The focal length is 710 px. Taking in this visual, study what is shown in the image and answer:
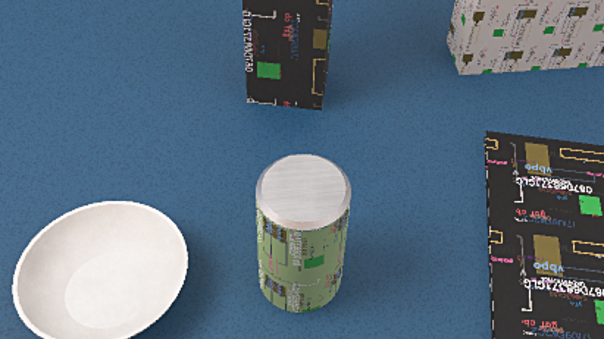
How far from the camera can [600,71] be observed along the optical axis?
0.75m

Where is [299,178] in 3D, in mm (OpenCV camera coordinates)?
(-1, 6, 497)

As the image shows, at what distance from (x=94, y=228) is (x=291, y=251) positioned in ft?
0.61

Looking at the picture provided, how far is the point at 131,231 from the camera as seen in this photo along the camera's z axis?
59.6 centimetres

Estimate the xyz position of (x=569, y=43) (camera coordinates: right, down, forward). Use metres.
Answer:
(0.285, -0.134, 0.722)

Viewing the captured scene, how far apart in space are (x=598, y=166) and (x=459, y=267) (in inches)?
7.18

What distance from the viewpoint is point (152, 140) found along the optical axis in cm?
67.7

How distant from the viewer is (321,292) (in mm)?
547

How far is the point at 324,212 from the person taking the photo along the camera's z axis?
48.0cm

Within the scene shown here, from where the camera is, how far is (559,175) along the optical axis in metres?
0.65

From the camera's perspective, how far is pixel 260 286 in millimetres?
576

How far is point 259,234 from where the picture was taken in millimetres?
515
